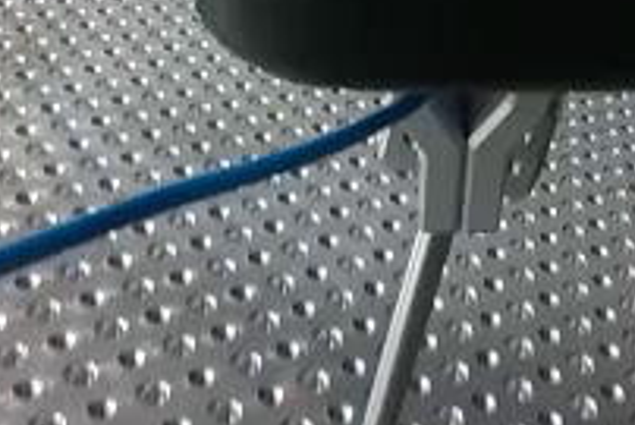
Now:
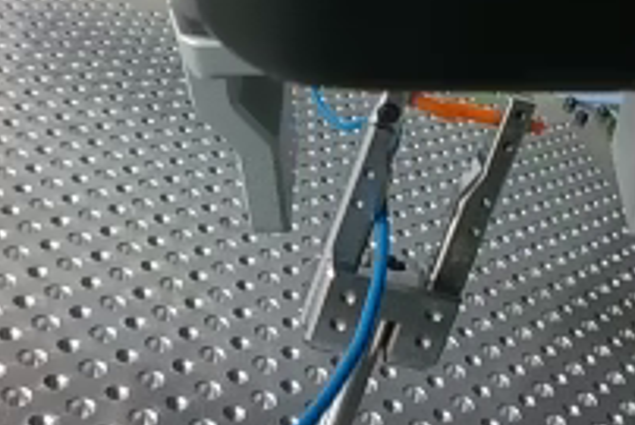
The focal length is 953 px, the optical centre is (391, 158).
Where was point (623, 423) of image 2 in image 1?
out of view
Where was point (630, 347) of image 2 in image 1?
out of view
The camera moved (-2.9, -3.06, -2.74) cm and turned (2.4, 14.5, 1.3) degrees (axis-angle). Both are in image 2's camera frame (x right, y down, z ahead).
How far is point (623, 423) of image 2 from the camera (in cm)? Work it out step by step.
Same point in image 1: out of view, so can't triangulate
Estimated depth ~ 39.9 cm
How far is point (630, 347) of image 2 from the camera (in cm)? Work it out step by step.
Same point in image 1: out of view, so can't triangulate
Estimated depth ~ 45.8 cm
